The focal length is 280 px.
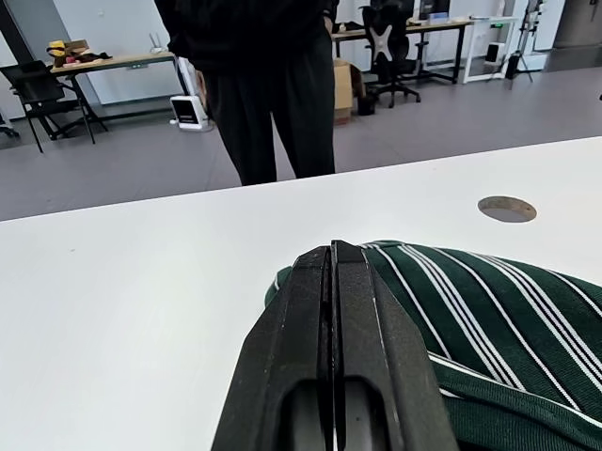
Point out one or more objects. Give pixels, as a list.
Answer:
- shirt (489, 320)

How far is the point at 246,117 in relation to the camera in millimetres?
878

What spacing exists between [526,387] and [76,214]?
1.717 ft

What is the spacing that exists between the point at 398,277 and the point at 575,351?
0.328 feet

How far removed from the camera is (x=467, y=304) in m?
0.17

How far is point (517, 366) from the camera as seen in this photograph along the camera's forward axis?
0.15m

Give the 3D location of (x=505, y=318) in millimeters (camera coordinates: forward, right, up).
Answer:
(169, 118, -47)

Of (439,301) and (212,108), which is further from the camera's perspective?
(212,108)

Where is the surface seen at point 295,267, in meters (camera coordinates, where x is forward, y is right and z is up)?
(0.078, -0.003, -0.008)

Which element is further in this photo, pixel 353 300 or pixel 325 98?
pixel 325 98

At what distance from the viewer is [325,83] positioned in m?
0.84

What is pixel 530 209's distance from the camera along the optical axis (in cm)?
31.3

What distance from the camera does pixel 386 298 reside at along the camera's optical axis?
0.215 ft

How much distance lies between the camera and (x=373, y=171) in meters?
0.42

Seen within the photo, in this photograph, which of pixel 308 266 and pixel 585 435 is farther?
pixel 585 435

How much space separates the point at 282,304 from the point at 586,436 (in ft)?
0.54

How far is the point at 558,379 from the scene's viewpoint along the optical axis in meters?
0.15

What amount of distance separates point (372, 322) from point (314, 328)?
1.2 centimetres
